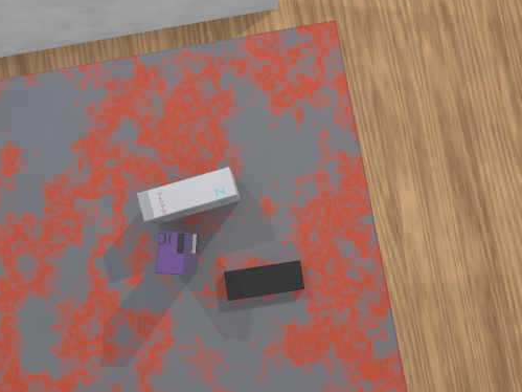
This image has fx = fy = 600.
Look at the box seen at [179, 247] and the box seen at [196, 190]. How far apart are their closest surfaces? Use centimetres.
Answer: 1.3
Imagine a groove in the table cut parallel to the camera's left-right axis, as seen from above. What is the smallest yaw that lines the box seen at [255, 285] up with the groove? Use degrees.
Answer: 9
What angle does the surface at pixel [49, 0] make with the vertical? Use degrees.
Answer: 0
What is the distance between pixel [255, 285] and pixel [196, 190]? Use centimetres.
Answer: 10.6
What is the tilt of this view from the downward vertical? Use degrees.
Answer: 5
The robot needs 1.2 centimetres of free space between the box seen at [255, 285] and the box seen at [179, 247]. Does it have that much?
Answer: yes
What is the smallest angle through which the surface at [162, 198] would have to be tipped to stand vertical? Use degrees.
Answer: 90
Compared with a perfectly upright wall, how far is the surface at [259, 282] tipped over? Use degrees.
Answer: 90
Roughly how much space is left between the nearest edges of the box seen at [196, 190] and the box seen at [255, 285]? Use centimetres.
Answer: 6.0
